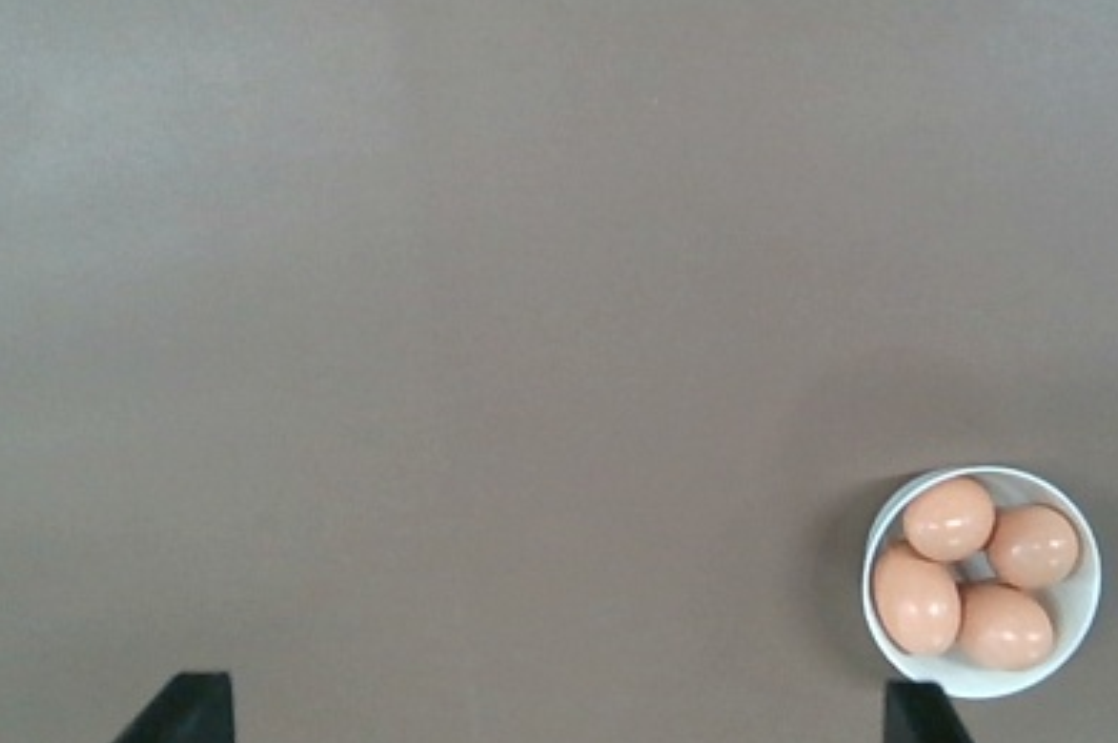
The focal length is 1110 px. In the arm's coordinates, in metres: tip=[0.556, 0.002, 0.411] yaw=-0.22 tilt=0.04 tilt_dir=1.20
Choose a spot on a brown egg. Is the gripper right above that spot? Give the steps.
Brown egg: at (1030, 541)
Spot straight below the gripper: (609, 357)
Offset right in the image ≈ 0.206 m
Offset up in the image ≈ -0.090 m
Image right, in the arm's axes = (cos(yaw), sin(yaw)) = (cos(-0.22), sin(-0.22)) = (0.976, -0.218)
Image up, in the arm's axes = (-sin(yaw), cos(yaw)) = (0.218, 0.976)
Move = offset right × image right + offset up × image up = 0.206 × (0.976, -0.218) + (-0.090) × (0.218, 0.976) = (0.181, -0.133) m
Goal = tip + move = (0.556, 0.002) + (0.181, -0.133) = (0.737, -0.131) m
Length of the move = √(0.181² + (-0.133)²) = 0.225 m
Lined up (within 0.02 m)? 0.225 ≥ 0.02, so no
